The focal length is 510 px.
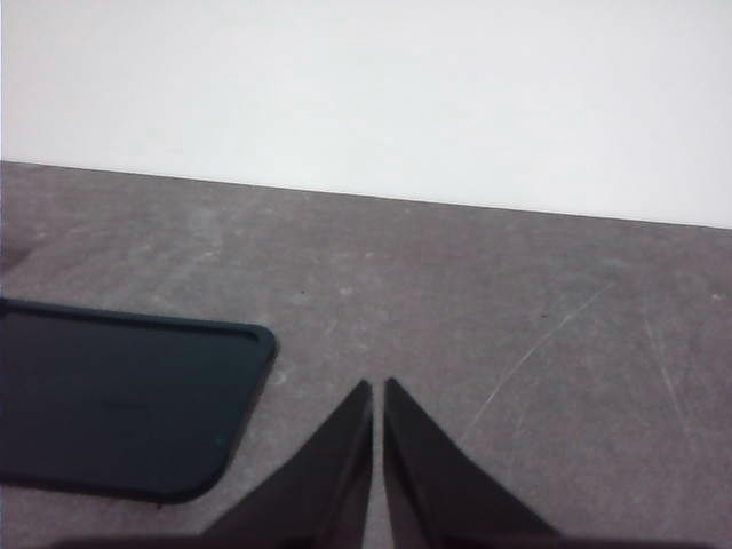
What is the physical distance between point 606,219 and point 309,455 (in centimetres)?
71.7

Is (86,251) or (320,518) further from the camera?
(86,251)

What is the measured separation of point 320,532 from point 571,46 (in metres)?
0.673

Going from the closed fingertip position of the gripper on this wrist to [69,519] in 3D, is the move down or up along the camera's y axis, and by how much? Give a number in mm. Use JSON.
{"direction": "down", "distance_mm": 95}

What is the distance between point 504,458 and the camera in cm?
31.9

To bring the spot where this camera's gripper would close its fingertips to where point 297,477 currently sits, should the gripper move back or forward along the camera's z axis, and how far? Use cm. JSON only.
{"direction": "back", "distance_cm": 4.3}

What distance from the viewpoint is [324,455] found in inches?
3.40

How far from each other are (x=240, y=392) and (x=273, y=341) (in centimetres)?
5.9

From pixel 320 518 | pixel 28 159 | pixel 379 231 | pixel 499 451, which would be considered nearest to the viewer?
pixel 320 518

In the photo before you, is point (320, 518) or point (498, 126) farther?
point (498, 126)

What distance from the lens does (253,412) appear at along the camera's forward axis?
338mm

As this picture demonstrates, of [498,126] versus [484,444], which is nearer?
[484,444]

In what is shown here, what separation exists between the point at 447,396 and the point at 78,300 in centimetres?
31.8

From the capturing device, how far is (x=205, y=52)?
648mm

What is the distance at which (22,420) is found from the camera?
0.314 meters

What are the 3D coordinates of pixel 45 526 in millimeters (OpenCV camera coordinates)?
(-164, 127, 256)

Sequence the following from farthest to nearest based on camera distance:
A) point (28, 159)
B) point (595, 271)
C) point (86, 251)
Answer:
point (28, 159), point (595, 271), point (86, 251)

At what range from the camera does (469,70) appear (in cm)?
63.7

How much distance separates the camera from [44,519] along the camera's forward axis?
0.853 feet

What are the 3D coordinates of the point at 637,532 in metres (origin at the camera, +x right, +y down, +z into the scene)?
(0.142, 0.140, 0.279)

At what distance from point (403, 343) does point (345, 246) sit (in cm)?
18.9

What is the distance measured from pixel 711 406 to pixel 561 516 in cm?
17.5

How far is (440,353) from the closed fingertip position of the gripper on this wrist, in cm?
29.4

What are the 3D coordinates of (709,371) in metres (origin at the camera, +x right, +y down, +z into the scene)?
(0.269, 0.079, 0.416)

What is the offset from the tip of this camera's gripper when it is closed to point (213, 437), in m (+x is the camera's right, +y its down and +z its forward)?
(-0.099, 0.070, 0.189)

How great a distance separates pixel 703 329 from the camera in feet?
1.549

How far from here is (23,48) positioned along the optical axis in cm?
66.1
